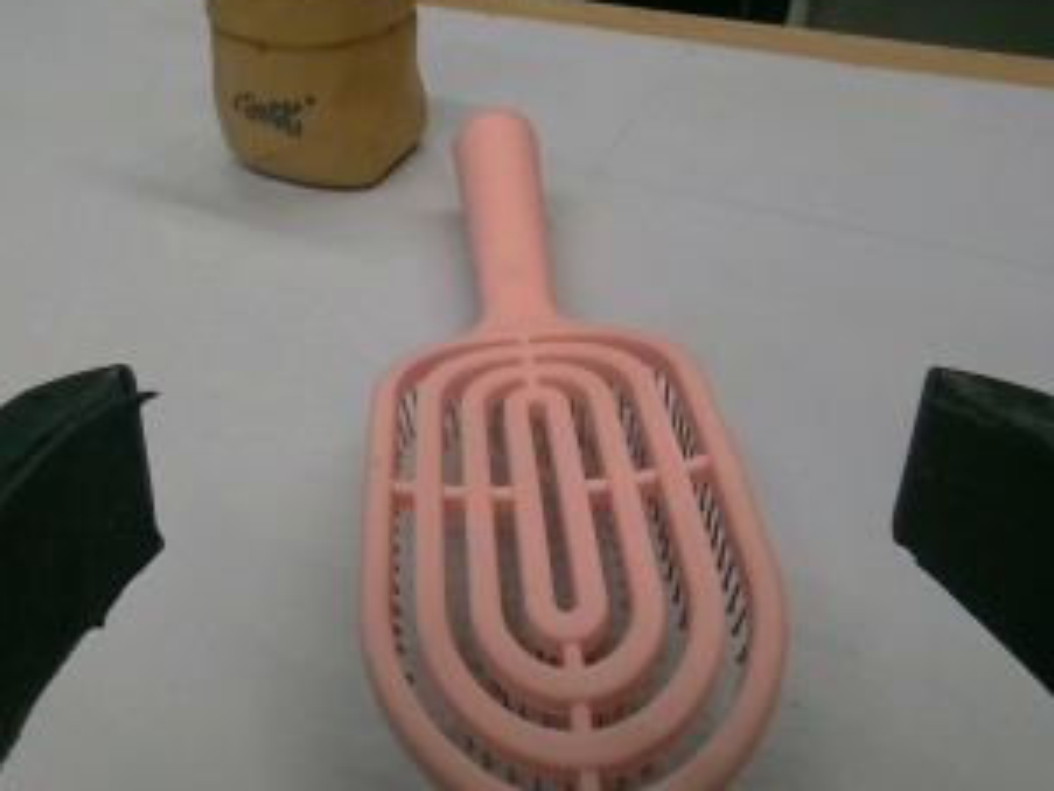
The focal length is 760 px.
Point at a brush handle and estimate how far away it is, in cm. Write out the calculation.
Pixel: (498, 159)
Opposite edges: (467, 224), (544, 215)
Span in the image = sqrt((544 - 467)^2 + (224 - 215)^2) = 78 px
Actual span ≈ 2.3 cm
Depth = focal length * actual span / span in the image = 760 * 2.3 / 78 = 22.4 cm
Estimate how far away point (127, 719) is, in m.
0.15
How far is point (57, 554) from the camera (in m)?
0.07
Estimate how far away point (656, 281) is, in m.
0.25
